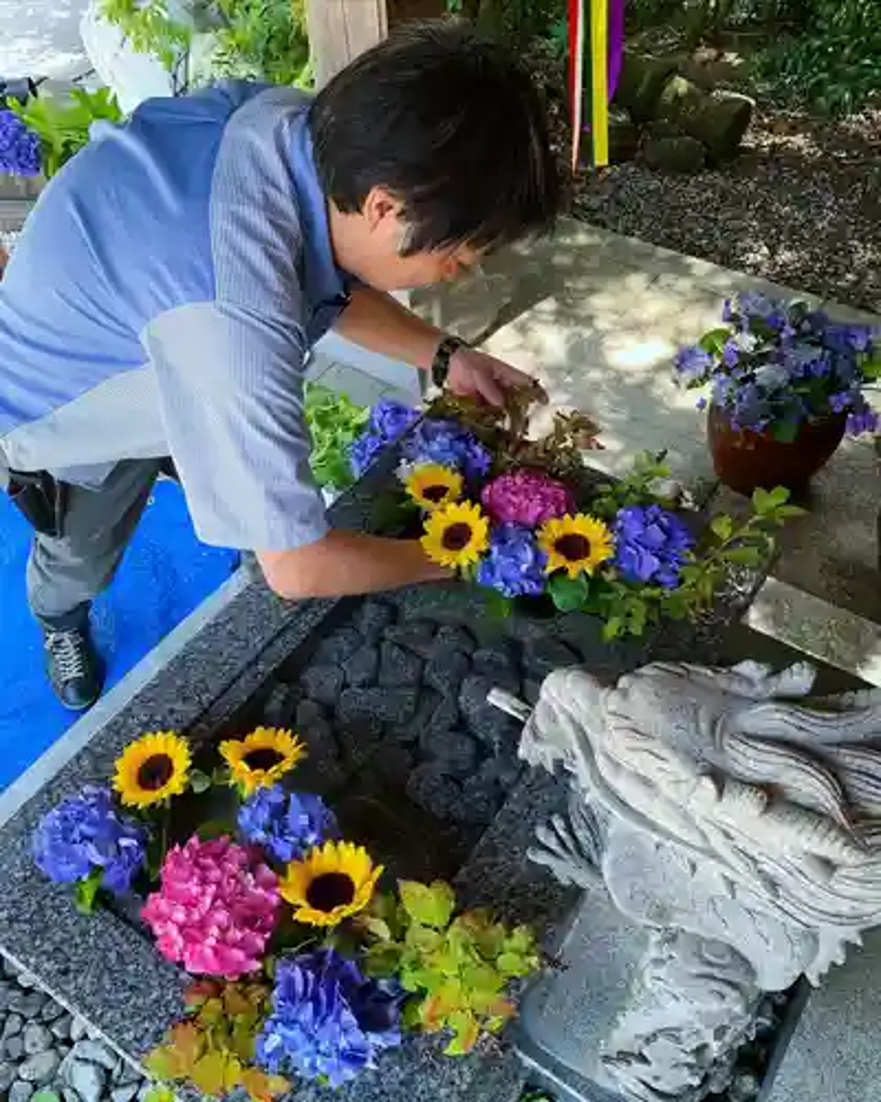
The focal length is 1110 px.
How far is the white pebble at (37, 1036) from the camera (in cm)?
218.4
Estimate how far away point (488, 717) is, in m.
2.018
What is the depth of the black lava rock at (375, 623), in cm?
217.8
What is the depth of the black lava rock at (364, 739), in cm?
200.6
